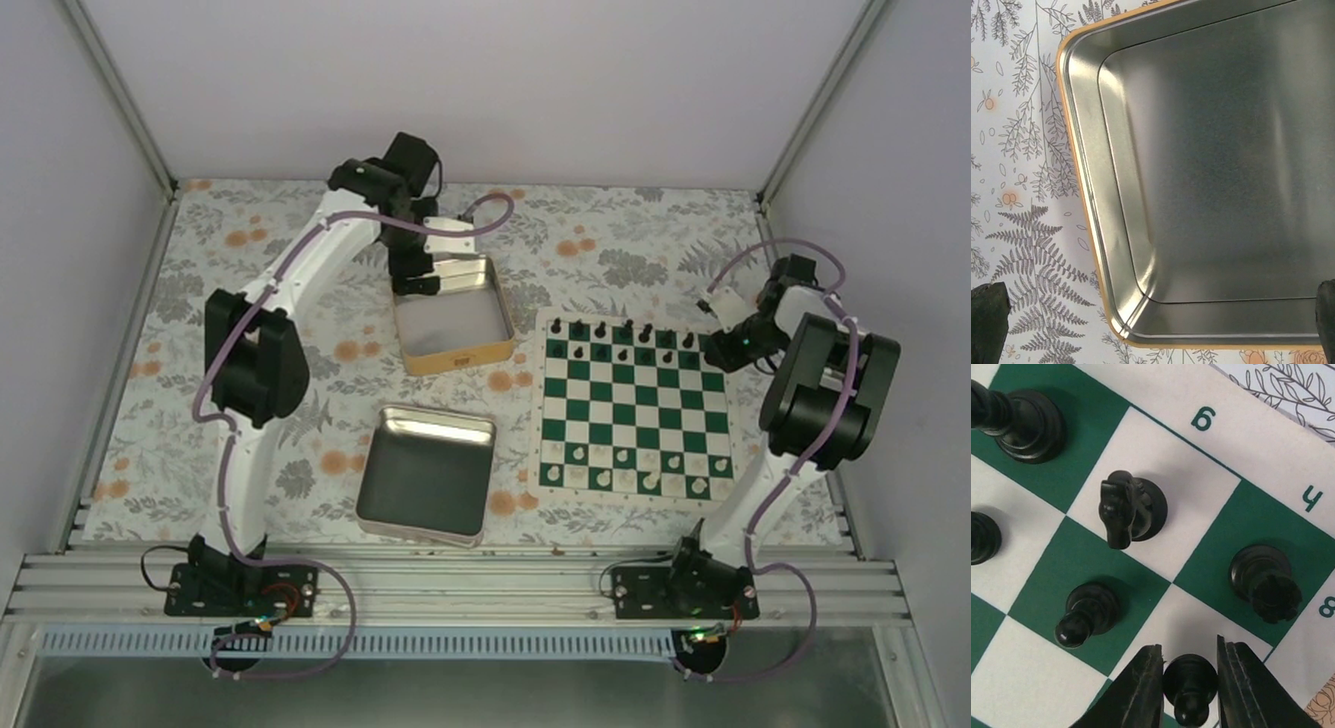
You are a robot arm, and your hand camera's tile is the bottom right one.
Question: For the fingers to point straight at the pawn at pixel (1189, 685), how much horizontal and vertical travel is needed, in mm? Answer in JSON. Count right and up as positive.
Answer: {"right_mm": -2, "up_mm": 0}

